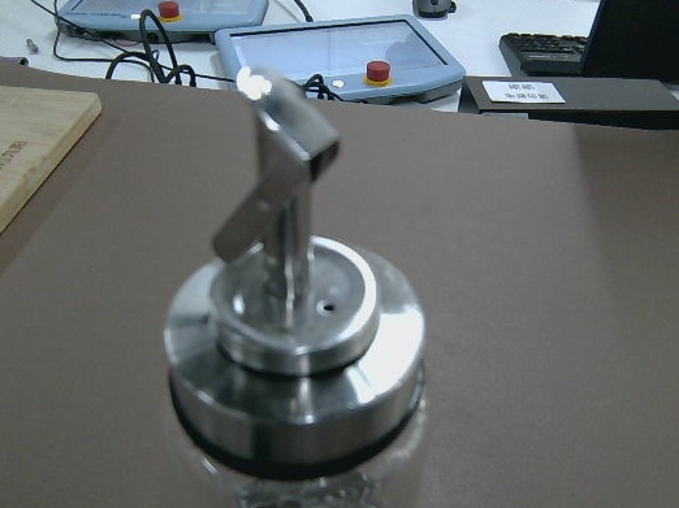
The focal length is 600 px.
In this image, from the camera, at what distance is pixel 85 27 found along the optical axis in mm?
871

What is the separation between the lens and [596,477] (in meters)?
0.270

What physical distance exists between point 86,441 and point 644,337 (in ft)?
0.979

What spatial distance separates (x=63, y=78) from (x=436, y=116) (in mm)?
335

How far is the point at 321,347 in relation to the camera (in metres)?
0.117

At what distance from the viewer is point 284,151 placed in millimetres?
93

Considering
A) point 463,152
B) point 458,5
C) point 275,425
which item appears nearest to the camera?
point 275,425

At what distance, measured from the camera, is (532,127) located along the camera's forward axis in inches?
20.29

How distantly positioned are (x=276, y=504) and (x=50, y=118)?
1.392 feet

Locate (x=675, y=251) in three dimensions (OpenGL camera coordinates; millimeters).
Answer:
(224, 2, -396)

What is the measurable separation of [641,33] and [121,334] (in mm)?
477

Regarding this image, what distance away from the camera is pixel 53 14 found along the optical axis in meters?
0.885

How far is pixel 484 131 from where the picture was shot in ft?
1.662

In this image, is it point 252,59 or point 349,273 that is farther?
point 252,59

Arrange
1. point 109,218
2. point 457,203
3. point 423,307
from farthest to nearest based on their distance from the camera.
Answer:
point 457,203 → point 109,218 → point 423,307

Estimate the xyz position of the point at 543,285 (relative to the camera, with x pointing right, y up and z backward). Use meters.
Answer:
(0.125, -0.019, -0.367)

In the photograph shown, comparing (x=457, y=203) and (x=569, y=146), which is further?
(x=569, y=146)

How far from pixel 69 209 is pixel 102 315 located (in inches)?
4.24

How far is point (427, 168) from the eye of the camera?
0.462 meters

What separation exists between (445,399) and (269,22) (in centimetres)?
78.9

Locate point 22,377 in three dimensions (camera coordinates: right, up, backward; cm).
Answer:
(-15.9, -6.2, -30.1)

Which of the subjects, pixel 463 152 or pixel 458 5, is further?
pixel 458 5

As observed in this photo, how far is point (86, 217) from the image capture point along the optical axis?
402mm
